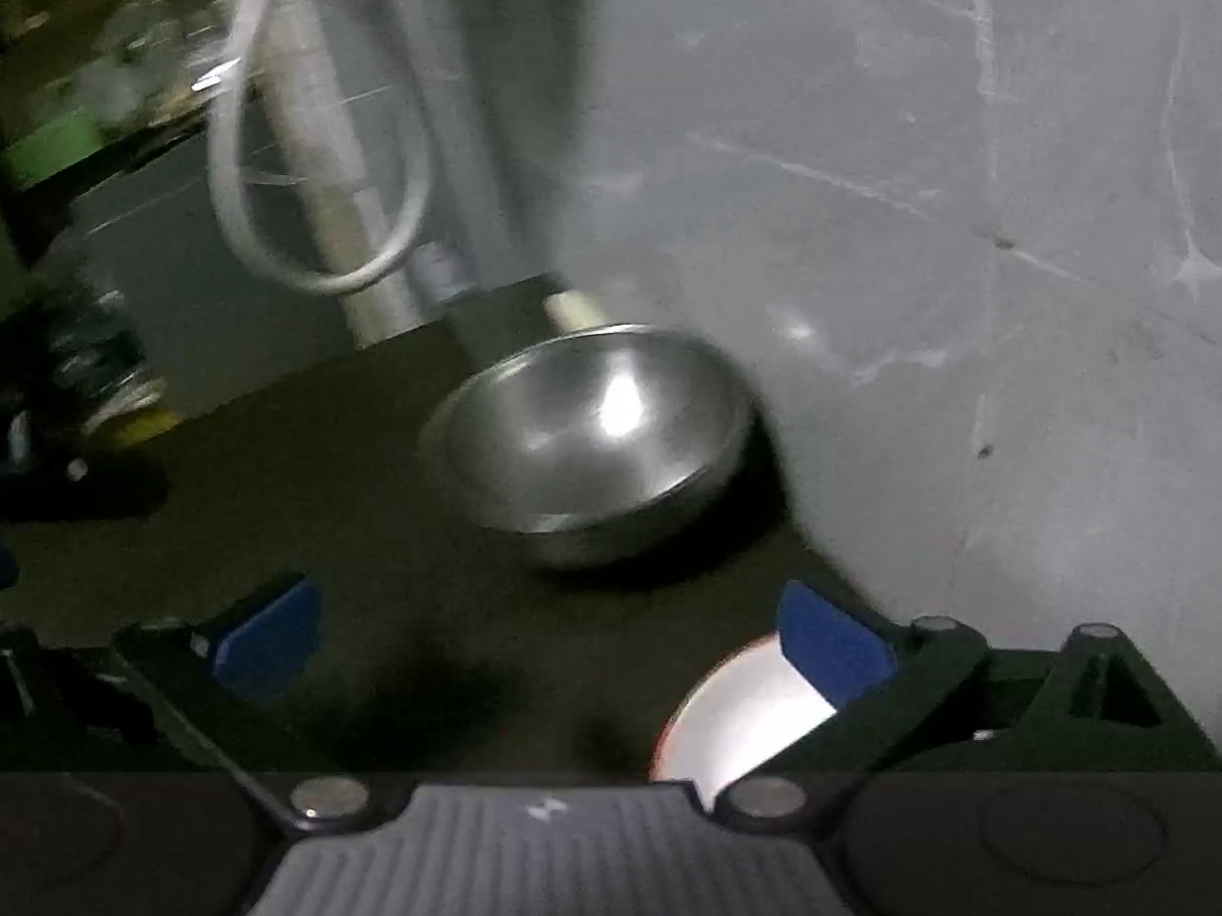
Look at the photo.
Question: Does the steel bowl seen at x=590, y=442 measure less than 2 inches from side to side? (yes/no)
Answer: No.

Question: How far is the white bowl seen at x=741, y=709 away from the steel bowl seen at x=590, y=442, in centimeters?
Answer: It comes to 15.1 centimeters.

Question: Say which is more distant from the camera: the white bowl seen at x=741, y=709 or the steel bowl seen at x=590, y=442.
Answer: That would be the steel bowl.

